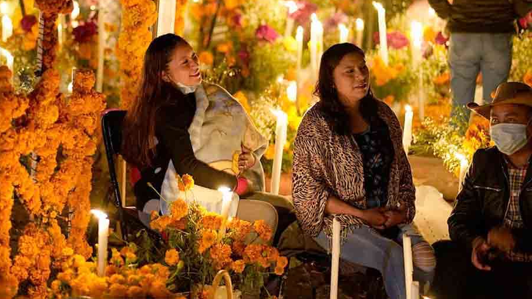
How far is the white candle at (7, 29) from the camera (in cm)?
768.0
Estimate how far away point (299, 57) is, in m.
7.410
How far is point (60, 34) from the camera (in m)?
7.727
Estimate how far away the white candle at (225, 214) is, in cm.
434.4
